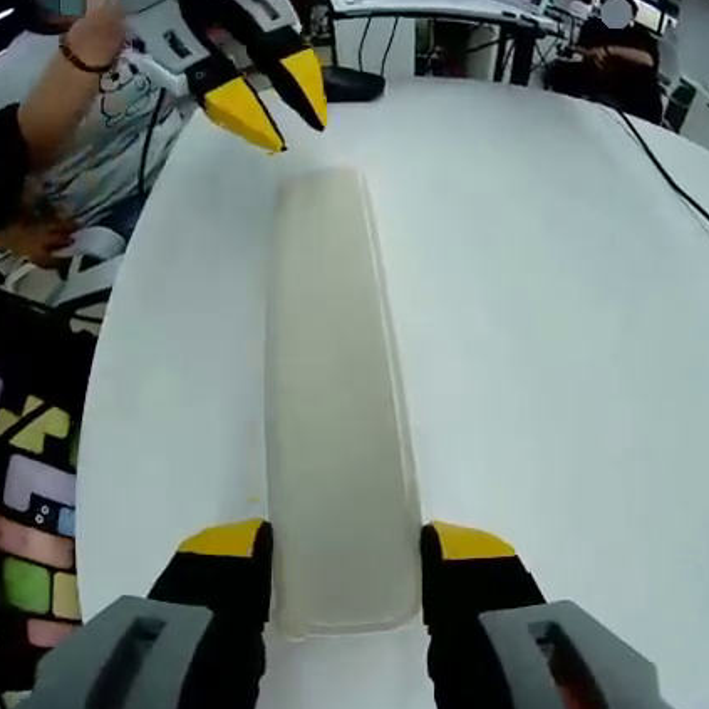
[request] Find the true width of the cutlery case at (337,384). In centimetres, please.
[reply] 4.9
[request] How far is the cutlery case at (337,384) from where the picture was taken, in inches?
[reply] 4.9
